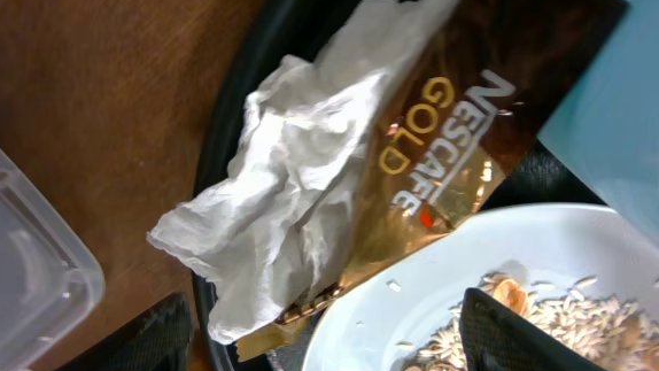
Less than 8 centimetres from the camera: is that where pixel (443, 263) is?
Nope
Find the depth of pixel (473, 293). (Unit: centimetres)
9.0
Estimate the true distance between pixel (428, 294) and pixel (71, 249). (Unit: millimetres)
166
